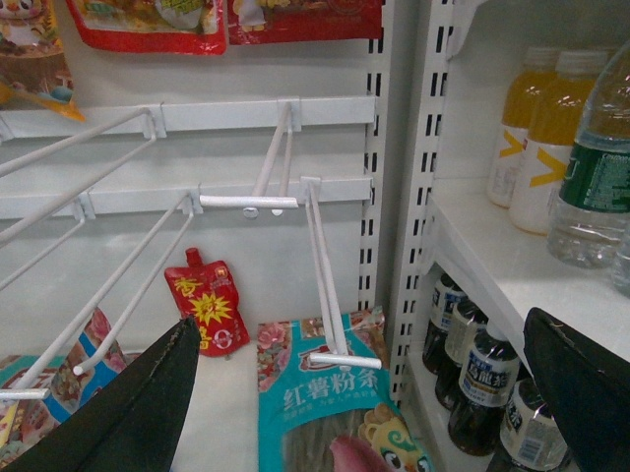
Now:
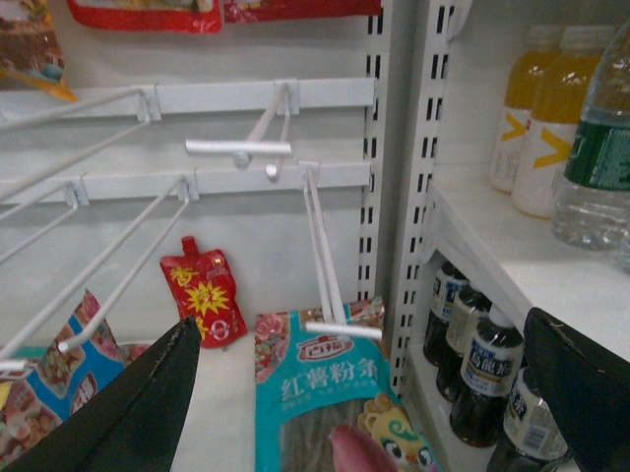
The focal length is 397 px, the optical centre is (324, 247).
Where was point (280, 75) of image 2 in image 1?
[282, 93]
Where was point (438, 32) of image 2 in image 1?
[437, 52]
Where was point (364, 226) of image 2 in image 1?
[365, 238]
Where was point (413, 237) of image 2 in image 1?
[413, 248]
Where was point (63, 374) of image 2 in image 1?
[74, 390]
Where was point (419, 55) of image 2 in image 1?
[419, 72]
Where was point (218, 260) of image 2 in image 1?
[221, 271]
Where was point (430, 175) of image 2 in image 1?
[430, 189]
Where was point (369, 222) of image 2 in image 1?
[370, 234]
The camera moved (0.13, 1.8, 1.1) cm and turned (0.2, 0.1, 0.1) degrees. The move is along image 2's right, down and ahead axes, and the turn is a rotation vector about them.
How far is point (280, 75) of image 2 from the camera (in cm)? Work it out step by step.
Same point in image 1: (282, 93)
Lens distortion: small
With the camera's turn undone = (282, 93) rotated by (-0.2, -0.1, -0.1) degrees = (281, 95)
Shift in y = 95 - 75 = 20 px
Pixels from centre = 95 - 247 = -152 px
Depth = (focal length * move down - pixels from centre * move ahead) / shift = (397 * 1.8 - (-152) * 1.1) / 20 = (714.6 - (-167.2)) / 20 = 881.8 / 20 = 44.1 cm
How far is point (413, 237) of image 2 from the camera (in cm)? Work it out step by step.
Same point in image 1: (413, 248)
Lens distortion: small
With the camera's turn undone = (413, 248) rotated by (-0.2, -0.1, -0.1) degrees = (412, 249)
Shift in y = 249 - 237 = 12 px
Pixels from centre = 249 - 247 = 2 px
Depth = (focal length * move down - pixels from centre * move ahead) / shift = (397 * 1.8 - 2 * 1.1) / 12 = (714.6 - 2.2) / 12 = 712.4 / 12 = 59.4 cm
